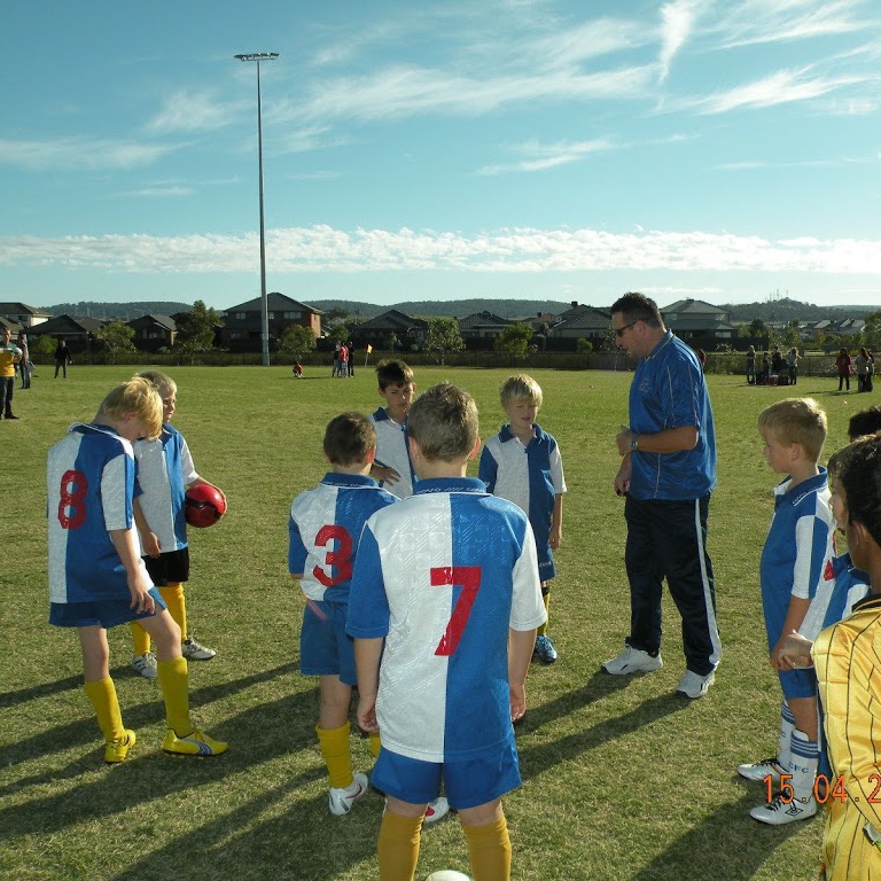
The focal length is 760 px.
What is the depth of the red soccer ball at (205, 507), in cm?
530.9
